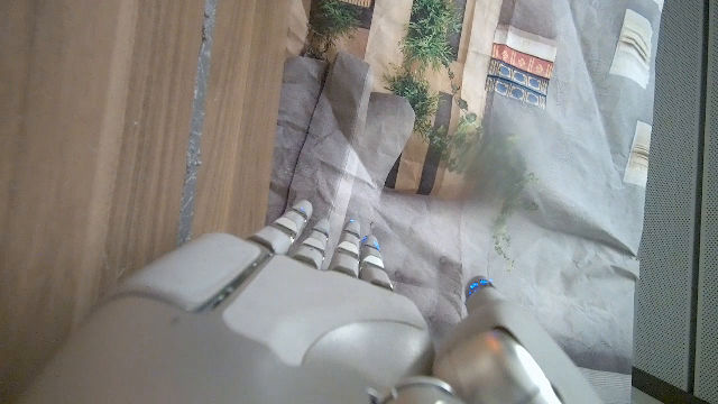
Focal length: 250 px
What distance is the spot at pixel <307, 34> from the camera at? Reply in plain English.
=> The depth is 48.5 cm.
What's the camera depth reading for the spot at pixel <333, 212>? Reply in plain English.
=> Somewhere near 48.2 cm.
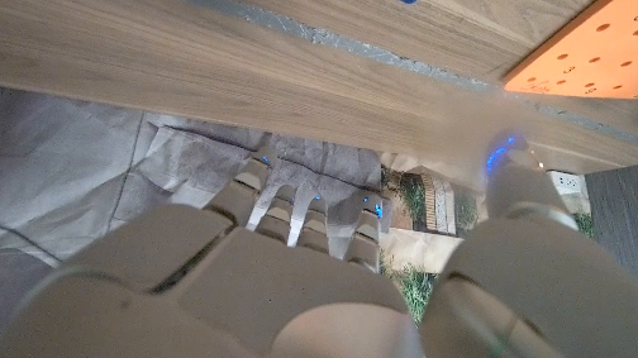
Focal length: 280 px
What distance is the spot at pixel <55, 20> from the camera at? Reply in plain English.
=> The depth is 27.2 cm.
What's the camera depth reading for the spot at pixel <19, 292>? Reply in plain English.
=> Somewhere near 35.9 cm.
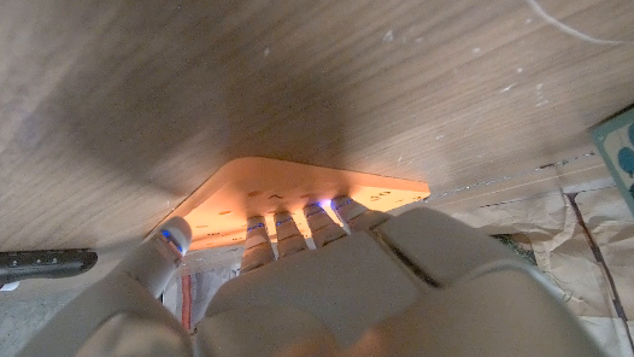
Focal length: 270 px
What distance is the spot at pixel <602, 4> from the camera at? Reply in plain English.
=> The depth is 11.3 cm.
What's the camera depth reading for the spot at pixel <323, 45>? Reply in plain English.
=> Somewhere near 9.4 cm.
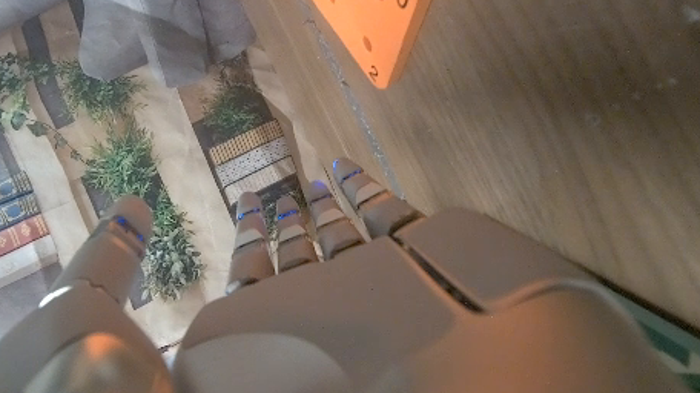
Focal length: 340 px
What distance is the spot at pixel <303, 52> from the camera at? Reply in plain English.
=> The depth is 36.0 cm.
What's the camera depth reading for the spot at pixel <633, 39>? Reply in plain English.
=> Somewhere near 10.4 cm.
